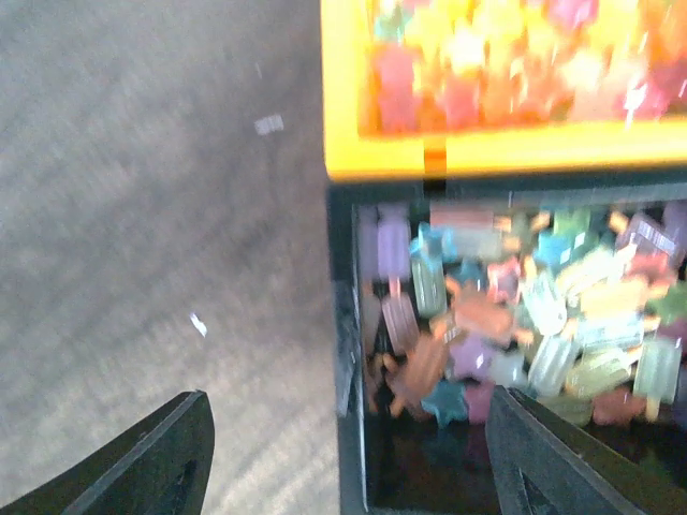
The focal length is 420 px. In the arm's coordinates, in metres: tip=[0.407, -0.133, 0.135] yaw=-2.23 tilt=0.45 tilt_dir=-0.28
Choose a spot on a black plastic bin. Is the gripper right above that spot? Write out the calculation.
Black plastic bin: at (402, 466)
Spot straight below the gripper: (392, 328)
Offset right in the picture ≈ 0.006 m
Offset up in the picture ≈ -0.052 m
Picture right, in the arm's axes = (cos(yaw), sin(yaw)) = (cos(-2.23), sin(-2.23)) = (-0.612, -0.790)
Picture up, in the arm's axes = (-sin(yaw), cos(yaw)) = (0.790, -0.612)
Move = offset right × picture right + offset up × picture up = 0.006 × (-0.612, -0.790) + (-0.052) × (0.790, -0.612) = (-0.045, 0.027) m
Target = tip + move = (0.407, -0.133) + (-0.045, 0.027) = (0.362, -0.106) m
Length of the move = √((-0.045)² + 0.027²) = 0.052 m
Lined up (within 0.02 m)? 0.052 ≥ 0.02, so no
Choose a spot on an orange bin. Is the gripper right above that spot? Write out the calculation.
Orange bin: at (361, 150)
Spot straight below the gripper: (392, 328)
Offset right in the picture ≈ -0.003 m
Offset up in the picture ≈ 0.070 m
Picture right, in the arm's axes = (cos(yaw), sin(yaw)) = (cos(-2.23), sin(-2.23)) = (-0.612, -0.790)
Picture up, in the arm's axes = (-sin(yaw), cos(yaw)) = (0.790, -0.612)
Move = offset right × picture right + offset up × picture up = -0.003 × (-0.612, -0.790) + 0.070 × (0.790, -0.612) = (0.057, -0.040) m
Target = tip + move = (0.407, -0.133) + (0.057, -0.040) = (0.464, -0.173) m
Length of the move = √(0.057² + (-0.040)²) = 0.070 m
Lined up (within 0.02 m)? 0.070 ≥ 0.02, so no
